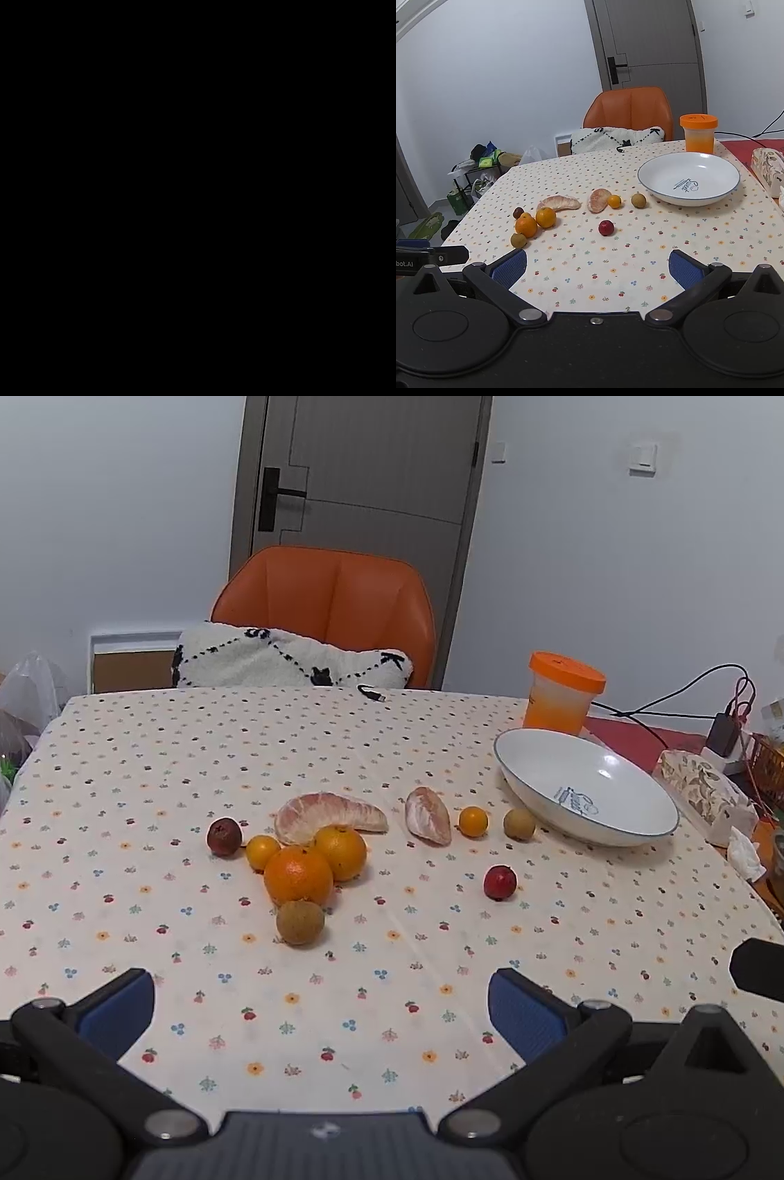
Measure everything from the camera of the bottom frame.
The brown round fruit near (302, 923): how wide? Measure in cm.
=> 2.7 cm
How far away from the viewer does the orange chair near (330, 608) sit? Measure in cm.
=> 102.1 cm
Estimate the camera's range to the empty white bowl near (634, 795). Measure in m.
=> 0.476 m
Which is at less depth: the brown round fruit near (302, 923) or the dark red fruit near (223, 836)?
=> the brown round fruit
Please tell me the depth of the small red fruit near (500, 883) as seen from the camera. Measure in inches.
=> 13.5 in
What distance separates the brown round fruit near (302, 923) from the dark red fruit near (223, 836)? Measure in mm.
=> 93 mm
